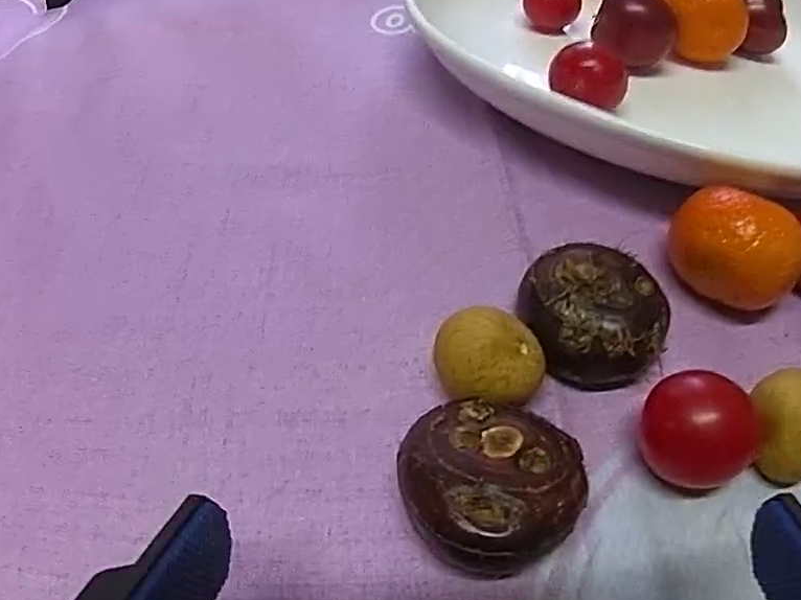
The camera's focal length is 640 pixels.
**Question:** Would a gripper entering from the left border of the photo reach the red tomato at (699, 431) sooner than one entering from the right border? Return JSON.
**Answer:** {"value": "no"}

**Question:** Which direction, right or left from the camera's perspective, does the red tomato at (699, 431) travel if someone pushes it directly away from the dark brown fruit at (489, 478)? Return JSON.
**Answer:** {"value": "right"}

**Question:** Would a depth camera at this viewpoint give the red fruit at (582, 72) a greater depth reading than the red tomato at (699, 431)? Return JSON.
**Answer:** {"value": "yes"}

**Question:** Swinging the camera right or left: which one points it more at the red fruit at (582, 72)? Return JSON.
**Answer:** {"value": "right"}

